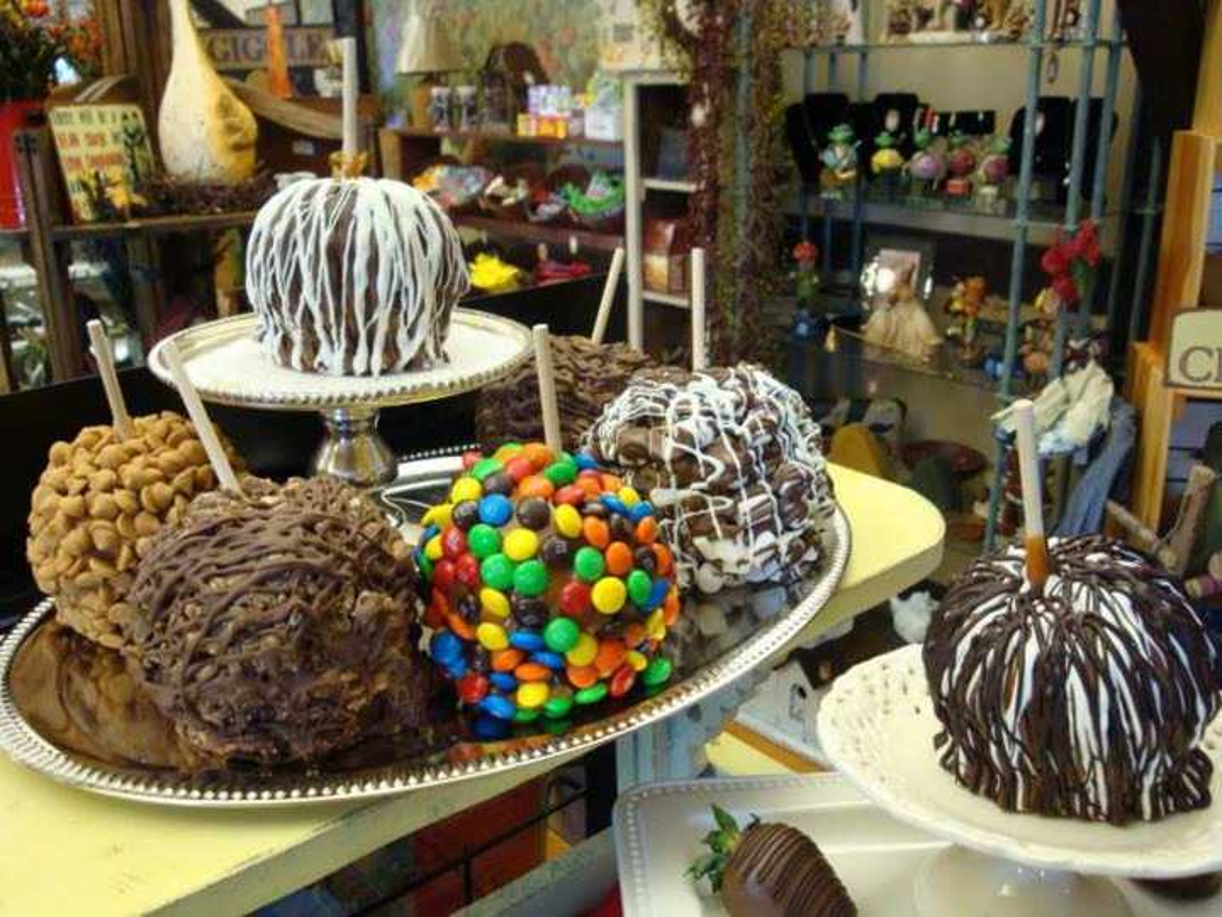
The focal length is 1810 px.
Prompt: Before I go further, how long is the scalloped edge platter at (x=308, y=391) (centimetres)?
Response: 19.1 centimetres

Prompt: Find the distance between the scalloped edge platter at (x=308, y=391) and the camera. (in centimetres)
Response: 87.4 centimetres

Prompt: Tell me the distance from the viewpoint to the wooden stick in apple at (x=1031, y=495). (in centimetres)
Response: 69.1 centimetres

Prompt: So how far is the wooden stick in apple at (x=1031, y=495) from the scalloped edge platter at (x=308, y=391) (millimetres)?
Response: 359 millimetres

